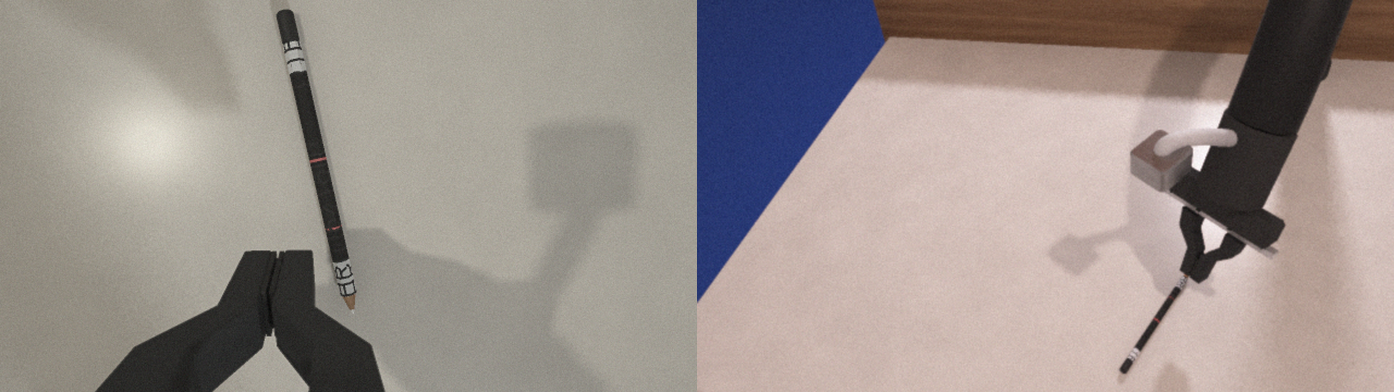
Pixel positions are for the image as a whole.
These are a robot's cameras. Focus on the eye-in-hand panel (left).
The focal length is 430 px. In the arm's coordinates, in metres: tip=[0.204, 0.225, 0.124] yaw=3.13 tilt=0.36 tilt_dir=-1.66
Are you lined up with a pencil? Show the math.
Pencil: at (317, 155)
Going straight down, the gripper lands at: (297, 239)
Offset right in the image: about 0.012 m
Offset up in the image: about 0.040 m
Image right, in the arm's axes = (cos(yaw), sin(yaw)) = (cos(3.13), sin(3.13)) = (-1.000, 0.012)
Image up, in the arm's axes = (-sin(yaw), cos(yaw)) = (-0.012, -1.000)
Move = offset right * image right + offset up * image up = 0.012 * (-1.000, 0.012) + 0.040 * (-0.012, -1.000) = (-0.012, -0.040) m
Target = tip + move = (0.204, 0.225) + (-0.012, -0.040) = (0.192, 0.185) m
Length of the move = sqrt((-0.012)^2 + (-0.040)^2) = 0.042 m
Lined up (within 0.02 m)? 0.042 >= 0.02, so no
